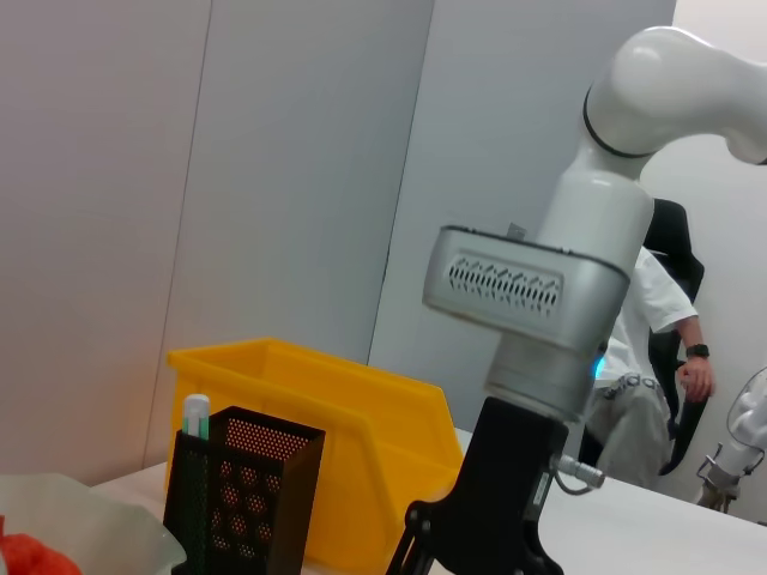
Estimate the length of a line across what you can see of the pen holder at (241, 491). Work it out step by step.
True span ≈ 9.4 cm
Opposite edges: (169, 482), (311, 508)
Span in pixels = √((311 − 169)² + (508 − 482)²) = 144 px
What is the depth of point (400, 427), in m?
0.627
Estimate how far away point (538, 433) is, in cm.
35.1
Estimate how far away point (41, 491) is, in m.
0.455
